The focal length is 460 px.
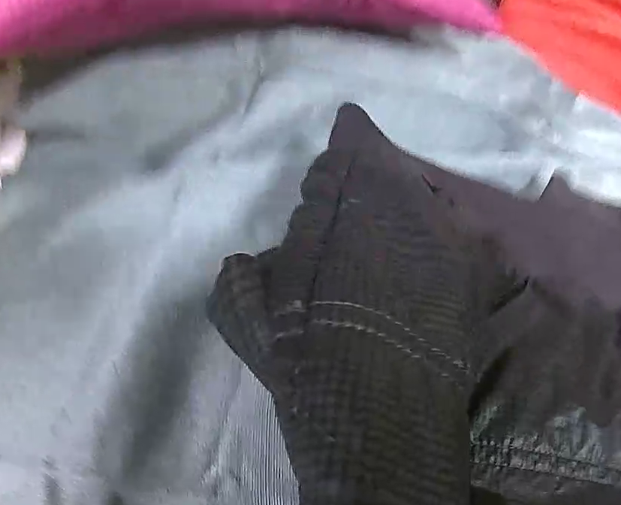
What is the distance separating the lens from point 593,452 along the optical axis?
129mm

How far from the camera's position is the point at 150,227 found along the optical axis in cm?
26.5

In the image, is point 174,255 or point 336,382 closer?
point 336,382

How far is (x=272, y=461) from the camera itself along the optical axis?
17.6 cm

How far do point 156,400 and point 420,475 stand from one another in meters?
0.143

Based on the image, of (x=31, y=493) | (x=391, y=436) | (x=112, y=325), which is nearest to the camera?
(x=391, y=436)

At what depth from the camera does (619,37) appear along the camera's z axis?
460 millimetres

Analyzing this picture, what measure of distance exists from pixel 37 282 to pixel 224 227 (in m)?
0.118

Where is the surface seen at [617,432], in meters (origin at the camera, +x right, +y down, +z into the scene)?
(0.114, 0.065, 0.134)

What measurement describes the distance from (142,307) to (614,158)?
41.7cm

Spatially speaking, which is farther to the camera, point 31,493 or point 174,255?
point 174,255

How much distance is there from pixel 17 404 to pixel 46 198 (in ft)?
0.491

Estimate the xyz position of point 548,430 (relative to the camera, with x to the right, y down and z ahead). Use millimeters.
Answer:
(84, 62, 138)

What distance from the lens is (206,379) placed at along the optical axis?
20.4 cm

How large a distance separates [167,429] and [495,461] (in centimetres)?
13.8

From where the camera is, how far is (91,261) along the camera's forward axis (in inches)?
9.72

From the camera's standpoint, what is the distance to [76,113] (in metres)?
0.335

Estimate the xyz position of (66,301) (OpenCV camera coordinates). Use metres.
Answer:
(-0.136, 0.021, 0.228)

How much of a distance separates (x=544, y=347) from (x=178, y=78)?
308 mm

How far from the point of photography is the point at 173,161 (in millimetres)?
304

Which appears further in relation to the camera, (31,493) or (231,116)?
(231,116)

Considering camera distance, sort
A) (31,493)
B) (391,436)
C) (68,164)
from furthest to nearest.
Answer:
(68,164), (31,493), (391,436)

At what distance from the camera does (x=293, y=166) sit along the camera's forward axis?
0.282 metres
